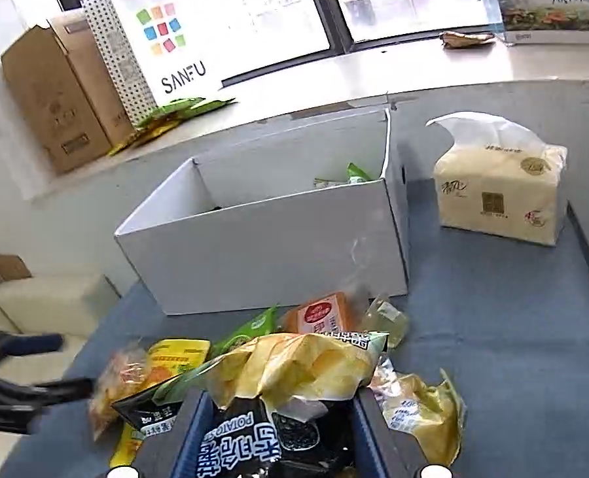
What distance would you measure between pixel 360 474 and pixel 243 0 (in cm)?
119.5

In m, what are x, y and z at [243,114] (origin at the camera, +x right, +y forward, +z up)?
(-0.085, 0.663, 0.215)

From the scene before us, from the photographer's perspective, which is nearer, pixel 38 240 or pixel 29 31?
pixel 29 31

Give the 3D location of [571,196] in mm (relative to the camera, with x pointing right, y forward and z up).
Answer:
(388, 468, 74)

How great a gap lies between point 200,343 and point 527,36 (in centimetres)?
76.9

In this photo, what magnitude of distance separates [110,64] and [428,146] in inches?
30.66

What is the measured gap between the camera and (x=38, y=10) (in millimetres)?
919

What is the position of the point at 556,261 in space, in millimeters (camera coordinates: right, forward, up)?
(254, 330, -12)

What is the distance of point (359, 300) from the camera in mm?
357

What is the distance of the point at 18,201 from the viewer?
90.0 cm

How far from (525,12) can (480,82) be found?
336 mm

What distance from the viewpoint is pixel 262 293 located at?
1.322ft

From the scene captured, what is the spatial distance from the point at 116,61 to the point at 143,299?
0.665 metres

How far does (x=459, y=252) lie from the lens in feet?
1.270

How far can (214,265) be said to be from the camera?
396 mm

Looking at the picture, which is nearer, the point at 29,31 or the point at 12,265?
the point at 29,31

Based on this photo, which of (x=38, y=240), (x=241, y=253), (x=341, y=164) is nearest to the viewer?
(x=241, y=253)

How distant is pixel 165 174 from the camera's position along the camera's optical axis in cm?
69.6

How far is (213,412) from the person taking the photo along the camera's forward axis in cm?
10.7

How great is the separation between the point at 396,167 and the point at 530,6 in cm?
53.4

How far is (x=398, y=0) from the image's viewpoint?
2.915ft

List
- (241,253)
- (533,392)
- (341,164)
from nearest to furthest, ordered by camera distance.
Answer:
1. (533,392)
2. (241,253)
3. (341,164)
